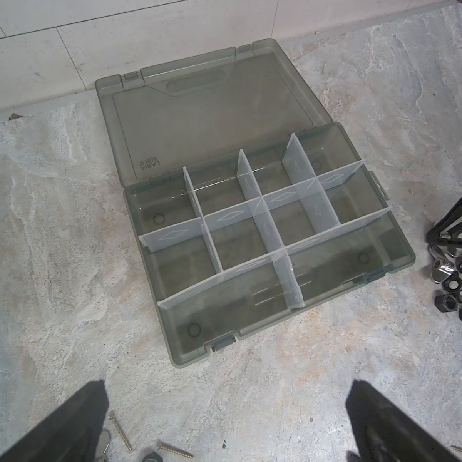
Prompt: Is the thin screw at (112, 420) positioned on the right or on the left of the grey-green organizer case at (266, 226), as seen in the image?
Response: Left.

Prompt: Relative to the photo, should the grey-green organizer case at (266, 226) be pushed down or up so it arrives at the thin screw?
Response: Down.

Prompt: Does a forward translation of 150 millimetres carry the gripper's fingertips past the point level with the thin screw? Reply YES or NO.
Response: YES.

